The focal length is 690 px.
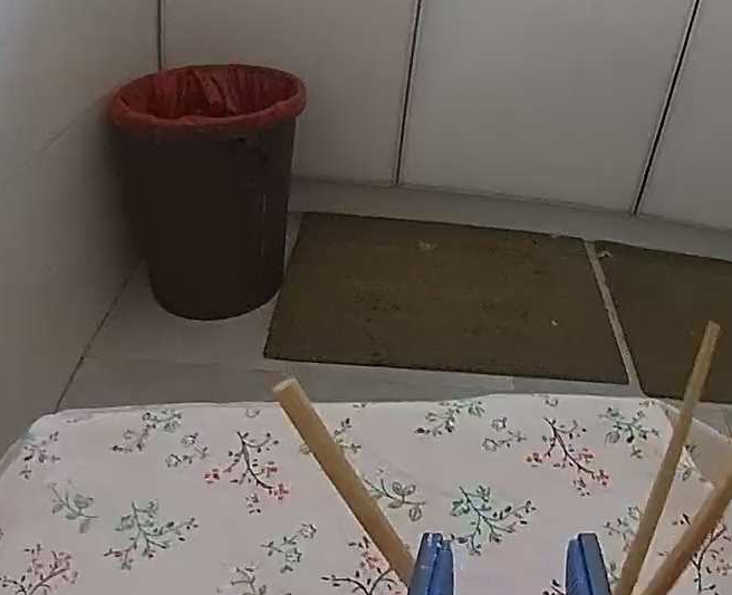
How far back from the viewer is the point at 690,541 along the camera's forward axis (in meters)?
0.212

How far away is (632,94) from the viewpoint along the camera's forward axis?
3.195ft

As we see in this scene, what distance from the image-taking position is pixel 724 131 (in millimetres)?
983

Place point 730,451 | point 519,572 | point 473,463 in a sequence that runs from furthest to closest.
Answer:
point 730,451 → point 473,463 → point 519,572

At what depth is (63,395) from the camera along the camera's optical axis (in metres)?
0.824

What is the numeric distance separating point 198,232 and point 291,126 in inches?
7.00

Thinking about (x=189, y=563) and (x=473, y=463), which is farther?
(x=473, y=463)

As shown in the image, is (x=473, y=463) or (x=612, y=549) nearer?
(x=612, y=549)

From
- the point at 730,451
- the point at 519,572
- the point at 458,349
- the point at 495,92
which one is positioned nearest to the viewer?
the point at 519,572

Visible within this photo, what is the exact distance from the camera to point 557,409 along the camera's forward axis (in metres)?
0.444

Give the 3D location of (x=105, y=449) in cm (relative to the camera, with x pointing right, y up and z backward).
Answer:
(-17.2, -9.1, -41.8)

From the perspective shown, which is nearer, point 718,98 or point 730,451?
point 730,451

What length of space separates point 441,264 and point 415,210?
0.126m

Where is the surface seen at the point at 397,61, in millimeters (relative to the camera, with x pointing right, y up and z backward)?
(36, 352, -992)

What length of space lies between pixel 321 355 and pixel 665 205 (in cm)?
63.7

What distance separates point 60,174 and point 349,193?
51.2cm

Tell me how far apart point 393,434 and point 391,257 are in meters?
0.679

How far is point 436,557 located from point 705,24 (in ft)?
3.358

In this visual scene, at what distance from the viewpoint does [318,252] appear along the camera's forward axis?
1095 millimetres

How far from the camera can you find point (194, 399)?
82.9cm

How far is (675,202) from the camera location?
1078 millimetres

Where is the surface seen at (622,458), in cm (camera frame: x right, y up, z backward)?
(16.5, -10.3, -41.5)

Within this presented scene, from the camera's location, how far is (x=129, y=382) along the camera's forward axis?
851 mm
